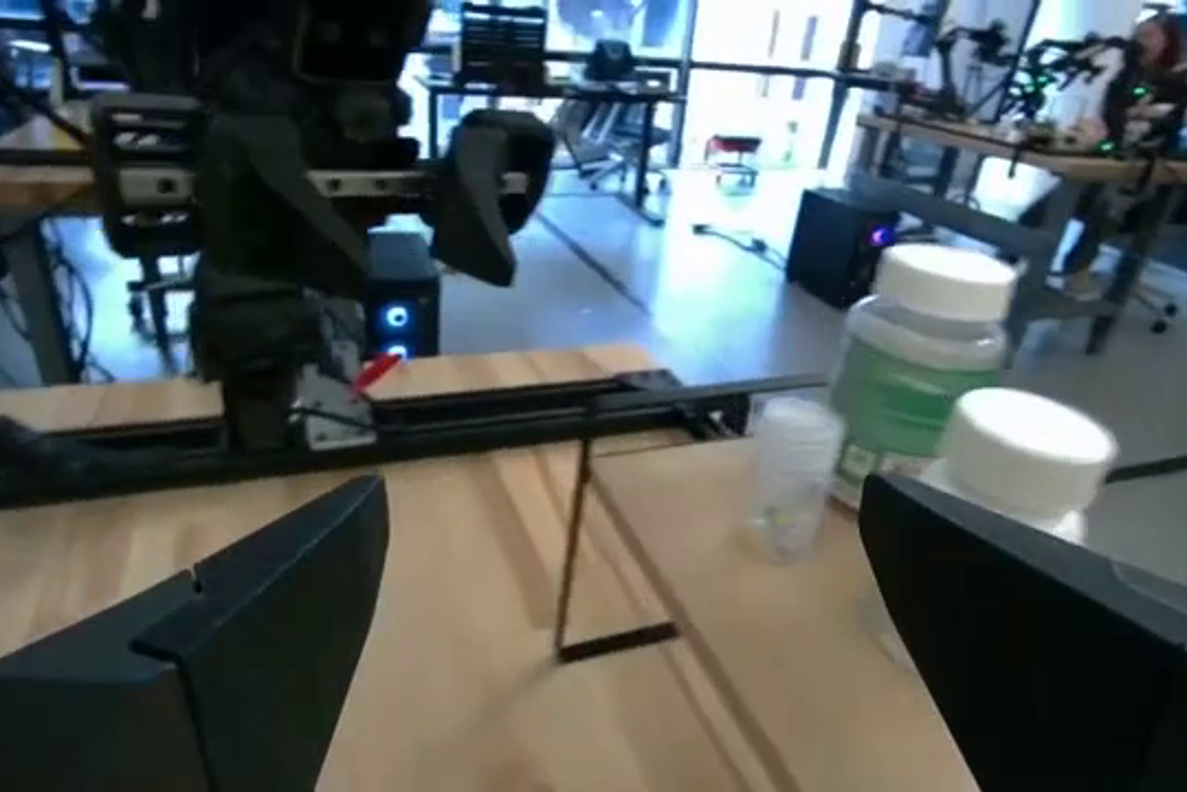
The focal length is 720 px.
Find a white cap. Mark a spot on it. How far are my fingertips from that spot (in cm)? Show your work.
Where the fingertips would meet: pixel (643, 510), depth ~ 10.9 cm
White cap: pixel (946, 282), depth ~ 27.3 cm
Ahead = object depth - fingertip depth = 27.3 - 10.9 = 16.4 cm
Right of the fingertips ~ 13.3 cm
Down from the fingertips ~ -5.9 cm
Straight-line distance = sqrt(ahead**2 + right**2 + down**2) = sqrt(16.4**2 + 13.3**2 + (-5.9)**2) = 21.9 cm
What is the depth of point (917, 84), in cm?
355.2
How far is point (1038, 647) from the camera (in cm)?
7.4
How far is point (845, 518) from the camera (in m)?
0.320
